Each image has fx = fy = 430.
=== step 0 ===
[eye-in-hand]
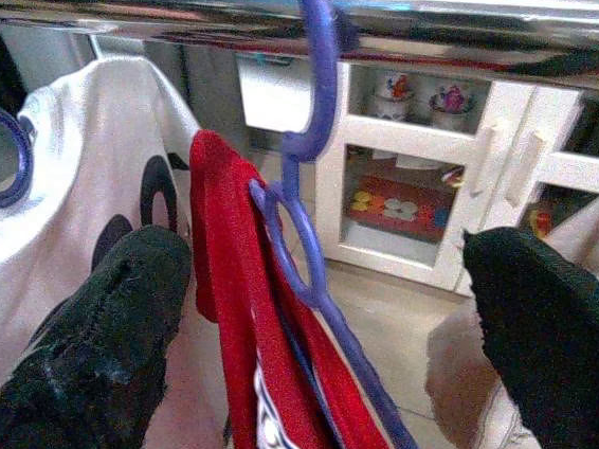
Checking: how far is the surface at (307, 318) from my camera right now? Approx. 16.9cm
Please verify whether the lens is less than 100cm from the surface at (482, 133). Yes
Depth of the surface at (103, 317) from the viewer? Approx. 6.8cm
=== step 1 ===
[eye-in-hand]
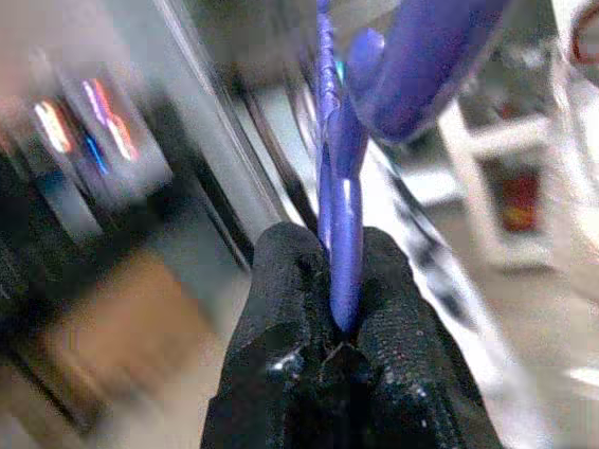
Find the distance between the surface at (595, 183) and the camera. Approx. 50.8cm
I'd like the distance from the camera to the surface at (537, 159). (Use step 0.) Approx. 71.3cm
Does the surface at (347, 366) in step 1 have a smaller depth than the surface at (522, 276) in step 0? Yes
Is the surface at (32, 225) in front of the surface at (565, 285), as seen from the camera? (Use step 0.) No
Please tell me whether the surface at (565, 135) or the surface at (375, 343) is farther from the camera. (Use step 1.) The surface at (565, 135)
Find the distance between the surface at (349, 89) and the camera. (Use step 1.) Approx. 6.7cm
